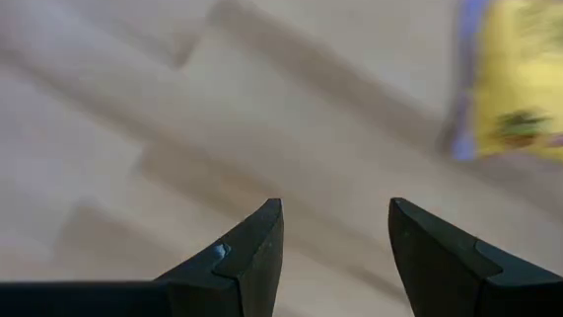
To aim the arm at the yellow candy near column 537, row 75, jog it 9.0 centimetres to the right and 4.1 centimetres up.
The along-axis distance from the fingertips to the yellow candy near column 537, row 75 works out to 5.2 centimetres.
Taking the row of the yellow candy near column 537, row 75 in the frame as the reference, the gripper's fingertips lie below it.
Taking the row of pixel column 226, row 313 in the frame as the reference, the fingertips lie above it.
